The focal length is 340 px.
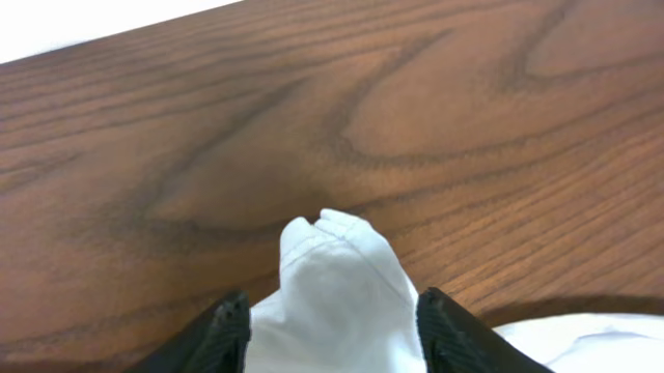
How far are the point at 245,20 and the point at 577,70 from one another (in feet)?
0.620

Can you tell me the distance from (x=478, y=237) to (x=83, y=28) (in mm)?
221

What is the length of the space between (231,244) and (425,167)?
93mm

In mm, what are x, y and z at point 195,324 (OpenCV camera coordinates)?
(-29, 29, 70)

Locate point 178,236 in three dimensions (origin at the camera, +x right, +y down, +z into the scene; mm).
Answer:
(-64, 20, 138)

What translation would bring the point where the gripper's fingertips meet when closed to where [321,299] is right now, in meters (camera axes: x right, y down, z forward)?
(-0.003, 0.004, 0.017)

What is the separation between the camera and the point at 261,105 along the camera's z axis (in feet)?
0.543

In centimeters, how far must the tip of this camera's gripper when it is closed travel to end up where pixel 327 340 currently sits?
2.6

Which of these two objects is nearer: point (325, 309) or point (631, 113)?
point (325, 309)

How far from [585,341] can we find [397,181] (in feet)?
0.308

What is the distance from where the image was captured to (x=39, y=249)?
0.435ft

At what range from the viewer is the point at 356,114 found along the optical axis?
16.7 centimetres

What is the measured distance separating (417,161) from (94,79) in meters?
0.163

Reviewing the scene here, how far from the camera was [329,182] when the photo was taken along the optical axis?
15.2cm

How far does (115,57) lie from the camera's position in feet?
0.559

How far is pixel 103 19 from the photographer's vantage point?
0.573 ft

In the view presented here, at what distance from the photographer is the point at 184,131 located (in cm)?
15.7

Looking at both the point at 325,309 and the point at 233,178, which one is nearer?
the point at 325,309

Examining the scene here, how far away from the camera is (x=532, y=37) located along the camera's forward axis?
0.644 ft

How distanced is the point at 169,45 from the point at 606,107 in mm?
236

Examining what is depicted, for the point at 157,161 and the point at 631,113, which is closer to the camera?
the point at 157,161

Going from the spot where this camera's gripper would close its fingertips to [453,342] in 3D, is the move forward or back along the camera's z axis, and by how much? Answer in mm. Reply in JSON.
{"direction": "back", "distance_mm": 25}

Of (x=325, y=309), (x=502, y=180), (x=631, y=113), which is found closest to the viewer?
(x=325, y=309)

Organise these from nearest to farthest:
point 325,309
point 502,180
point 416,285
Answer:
point 325,309 < point 416,285 < point 502,180

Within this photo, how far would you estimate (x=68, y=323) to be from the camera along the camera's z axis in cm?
12.3

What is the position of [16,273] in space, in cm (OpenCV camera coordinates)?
(-12.3, 3.3, 12.9)

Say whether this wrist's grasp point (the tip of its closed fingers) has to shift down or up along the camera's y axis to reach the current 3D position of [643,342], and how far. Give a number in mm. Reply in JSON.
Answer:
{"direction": "down", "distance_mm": 25}
